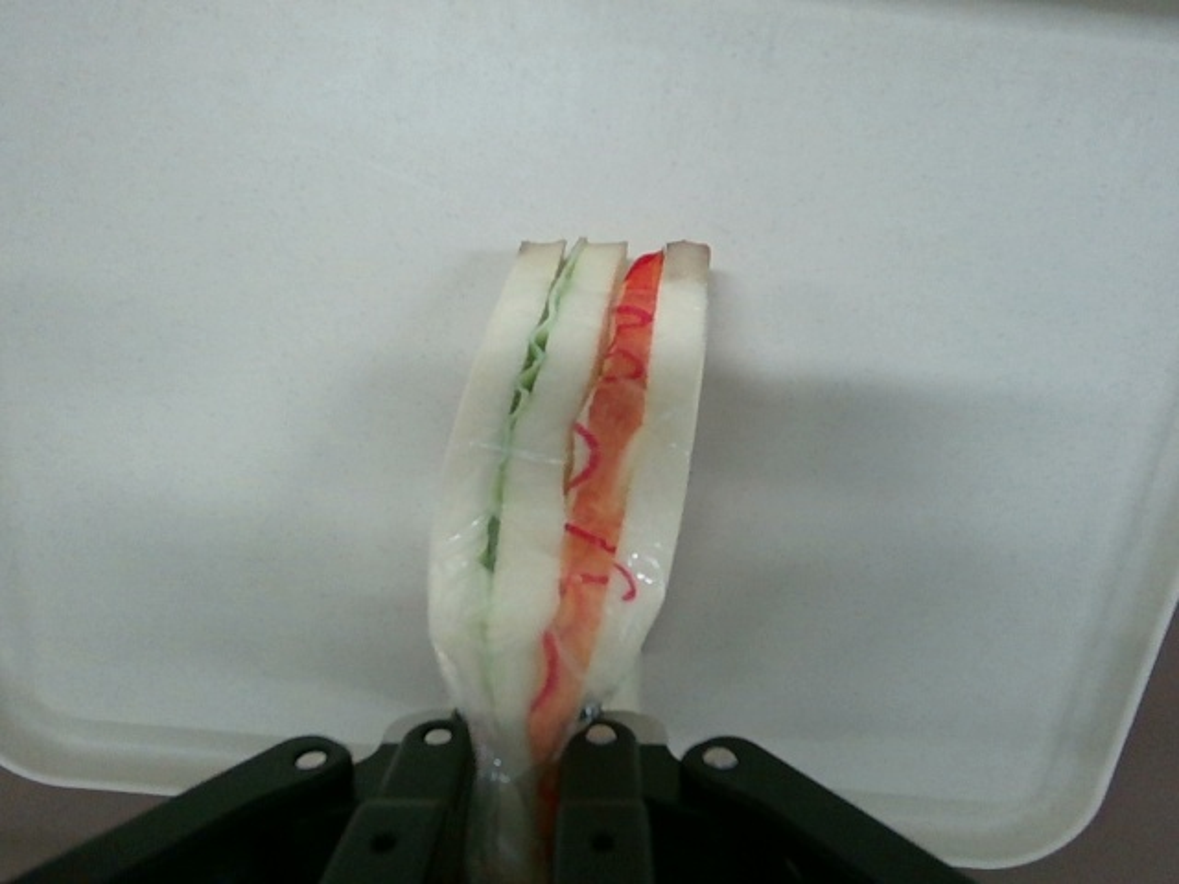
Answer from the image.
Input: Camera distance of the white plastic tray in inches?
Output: 7.8 in
